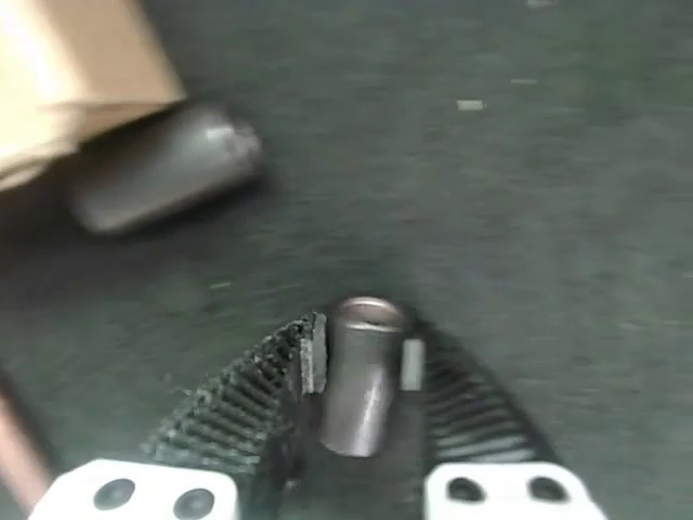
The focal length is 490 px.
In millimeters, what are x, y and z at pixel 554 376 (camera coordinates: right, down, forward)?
(53, 31, 133)

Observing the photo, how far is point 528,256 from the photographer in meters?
0.121

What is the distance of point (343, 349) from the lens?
0.123 m

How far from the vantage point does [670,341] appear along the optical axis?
127 millimetres

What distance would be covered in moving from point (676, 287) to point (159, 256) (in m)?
0.131

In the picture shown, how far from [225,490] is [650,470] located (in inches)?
5.03

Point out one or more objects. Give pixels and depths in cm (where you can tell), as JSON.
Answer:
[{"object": "gripped sleeve", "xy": [356, 400], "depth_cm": 12.6}, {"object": "corner sleeve", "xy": [161, 178]}]

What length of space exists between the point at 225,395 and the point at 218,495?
2.9cm

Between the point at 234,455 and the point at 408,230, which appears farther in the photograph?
the point at 408,230

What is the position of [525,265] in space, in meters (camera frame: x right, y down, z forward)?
(0.042, 0.001, 0.122)

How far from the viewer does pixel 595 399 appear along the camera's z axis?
0.135 m

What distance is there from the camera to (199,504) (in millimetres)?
75

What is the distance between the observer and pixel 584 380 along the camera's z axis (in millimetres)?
133

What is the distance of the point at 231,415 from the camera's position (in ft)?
0.318

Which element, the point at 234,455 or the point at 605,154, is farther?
the point at 605,154

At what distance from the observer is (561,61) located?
0.106 meters

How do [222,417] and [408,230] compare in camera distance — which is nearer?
[222,417]

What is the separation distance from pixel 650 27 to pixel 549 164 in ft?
0.110
